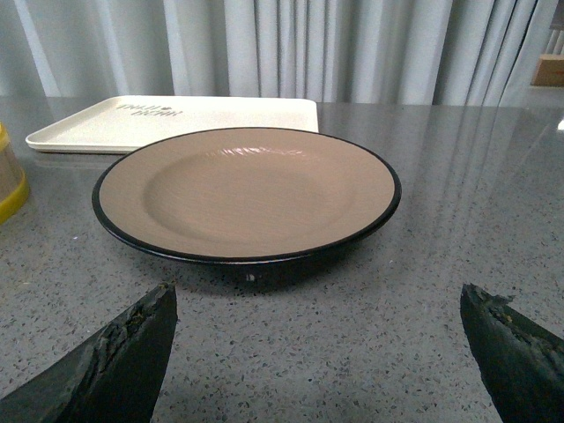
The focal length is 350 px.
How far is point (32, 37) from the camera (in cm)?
65.6
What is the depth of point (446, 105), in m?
0.693
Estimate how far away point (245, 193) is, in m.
0.310
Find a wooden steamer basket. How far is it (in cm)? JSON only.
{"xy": [14, 189], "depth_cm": 31.6}
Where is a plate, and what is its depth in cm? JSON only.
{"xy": [235, 196], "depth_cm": 30.7}
